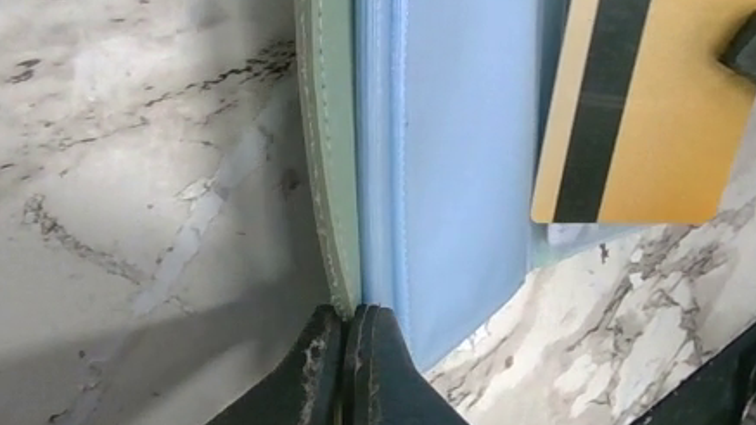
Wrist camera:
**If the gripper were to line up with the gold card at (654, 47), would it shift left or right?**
right

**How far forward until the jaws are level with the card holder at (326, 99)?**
16 mm

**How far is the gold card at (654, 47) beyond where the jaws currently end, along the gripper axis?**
64 mm

